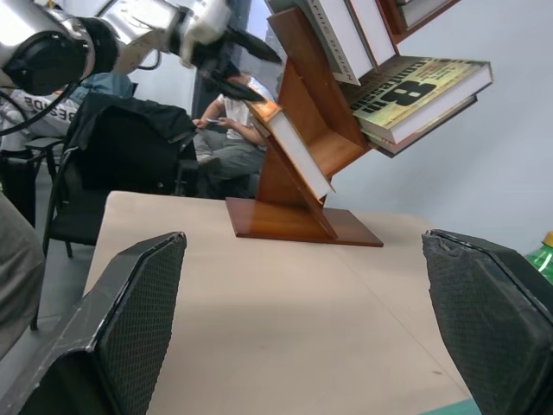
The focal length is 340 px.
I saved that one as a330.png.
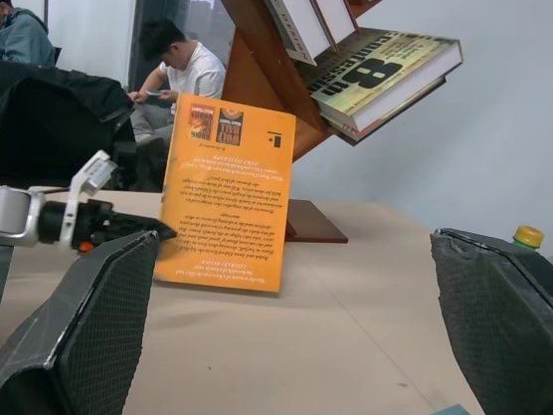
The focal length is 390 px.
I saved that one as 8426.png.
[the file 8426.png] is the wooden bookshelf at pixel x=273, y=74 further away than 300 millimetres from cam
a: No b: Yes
b
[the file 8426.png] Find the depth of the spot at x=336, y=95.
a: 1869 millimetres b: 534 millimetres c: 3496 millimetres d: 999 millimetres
b
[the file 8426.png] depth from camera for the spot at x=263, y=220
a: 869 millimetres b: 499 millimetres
b
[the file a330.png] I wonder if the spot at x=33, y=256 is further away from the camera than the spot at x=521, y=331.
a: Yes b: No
a
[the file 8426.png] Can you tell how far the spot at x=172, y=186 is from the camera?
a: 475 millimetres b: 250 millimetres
a
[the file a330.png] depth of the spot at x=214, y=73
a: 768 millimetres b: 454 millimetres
b
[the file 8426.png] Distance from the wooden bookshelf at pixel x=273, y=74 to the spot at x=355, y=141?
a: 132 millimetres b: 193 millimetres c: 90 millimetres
b
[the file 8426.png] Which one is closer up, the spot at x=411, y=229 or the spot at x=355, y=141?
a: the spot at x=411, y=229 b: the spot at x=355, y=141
b
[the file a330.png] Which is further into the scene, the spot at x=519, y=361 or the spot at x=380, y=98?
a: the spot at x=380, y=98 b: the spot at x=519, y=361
a
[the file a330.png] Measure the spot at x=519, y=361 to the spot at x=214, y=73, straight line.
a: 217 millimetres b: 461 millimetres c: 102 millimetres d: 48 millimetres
b
